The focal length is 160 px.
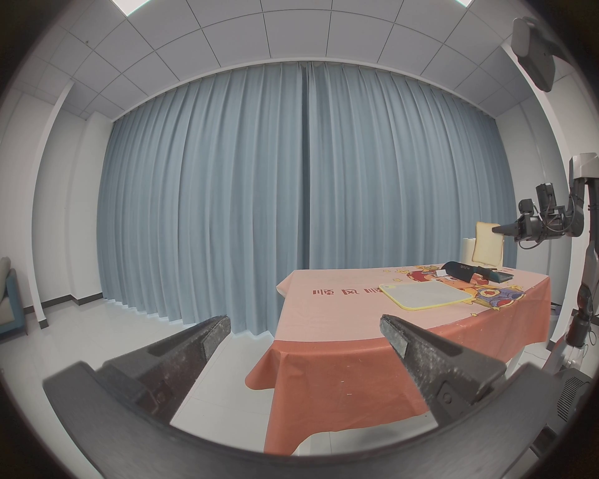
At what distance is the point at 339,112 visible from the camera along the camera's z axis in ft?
4.165

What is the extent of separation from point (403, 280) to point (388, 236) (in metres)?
0.832

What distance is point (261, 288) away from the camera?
132.2 centimetres

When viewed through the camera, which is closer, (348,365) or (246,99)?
(348,365)

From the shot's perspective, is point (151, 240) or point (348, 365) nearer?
point (348, 365)

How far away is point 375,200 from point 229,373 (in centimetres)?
172.9

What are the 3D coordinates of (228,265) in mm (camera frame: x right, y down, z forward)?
(-591, 223, 1292)

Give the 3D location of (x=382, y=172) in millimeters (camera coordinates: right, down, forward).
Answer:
(713, -572, 1266)

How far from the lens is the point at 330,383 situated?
0.212 metres

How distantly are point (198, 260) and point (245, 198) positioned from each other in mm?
704

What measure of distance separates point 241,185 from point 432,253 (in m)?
1.859

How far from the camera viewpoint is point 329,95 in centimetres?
124.4

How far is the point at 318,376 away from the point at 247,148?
156.1 cm

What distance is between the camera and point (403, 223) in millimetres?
1265

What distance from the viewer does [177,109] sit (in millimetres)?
1305

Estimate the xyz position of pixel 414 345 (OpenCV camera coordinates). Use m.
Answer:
(0.057, 0.053, 0.061)

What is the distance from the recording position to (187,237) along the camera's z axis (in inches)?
52.31

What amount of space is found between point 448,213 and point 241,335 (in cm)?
233.9

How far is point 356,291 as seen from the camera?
48.5cm

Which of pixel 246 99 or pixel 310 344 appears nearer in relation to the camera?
pixel 310 344

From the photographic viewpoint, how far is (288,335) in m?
0.266
